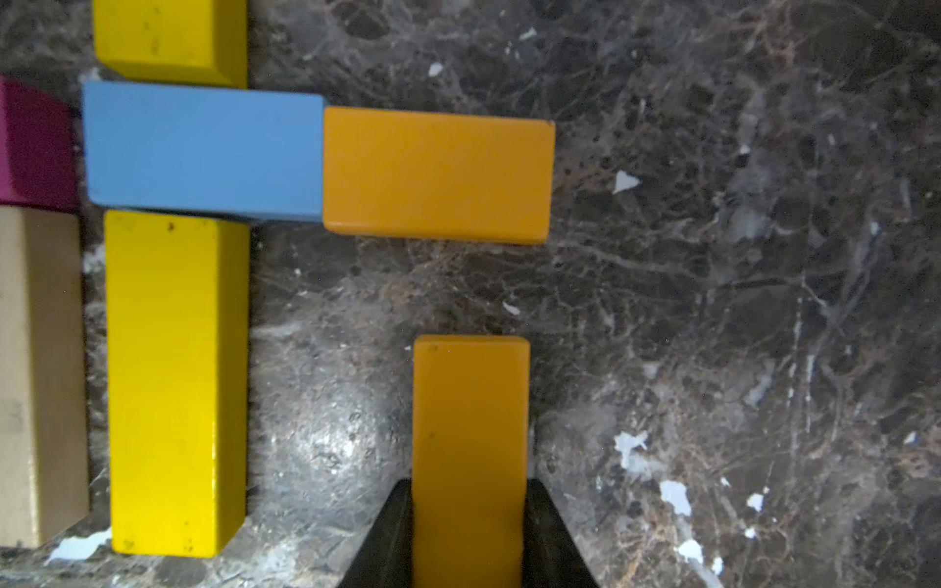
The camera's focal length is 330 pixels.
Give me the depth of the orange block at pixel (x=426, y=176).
Approx. 8.7 cm

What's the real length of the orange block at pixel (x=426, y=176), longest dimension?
Approx. 6.0 cm

